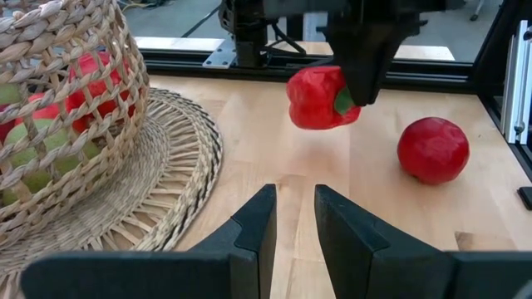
Input: how to center the jaws on the basket located at (75, 75)? left or right, up or down, how much
[A] left 5.9 inches, then up 1.6 inches [B] left 5.9 inches, then down 1.6 inches [C] right 5.9 inches, then down 1.6 inches [D] right 5.9 inches, then up 1.6 inches
Output: A
Input: How big is the gap between the gripper tips and the red apple located at (433, 146)?
[A] 8.3 inches [B] 12.6 inches
Output: A
Input: How far ahead, along the approach direction, is the basket located at (75, 75) from the gripper fingers?
[A] 2.1 inches [B] 4.0 inches [C] 1.1 inches
Output: B
